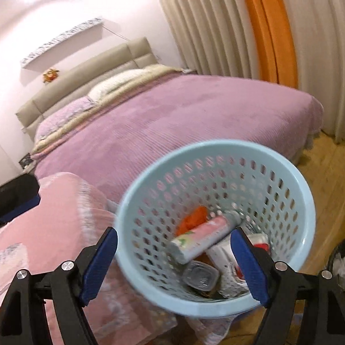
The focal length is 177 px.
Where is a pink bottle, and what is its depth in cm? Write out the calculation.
Pixel: (205, 235)
Edges: (200, 225), (213, 245)
Apparent size = √((213 - 200)² + (245 - 225)²) = 24 px
Physical size ≈ 4.5 cm
Distance = focal length × physical size / apparent size = 177 × 4.5 / 24 = 33.2 cm
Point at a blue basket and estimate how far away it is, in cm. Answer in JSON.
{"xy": [302, 183], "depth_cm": 18.2}
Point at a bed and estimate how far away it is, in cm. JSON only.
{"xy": [176, 120], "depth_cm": 78.8}
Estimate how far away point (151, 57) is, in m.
1.836
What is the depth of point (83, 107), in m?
1.352
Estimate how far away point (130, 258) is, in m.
0.197
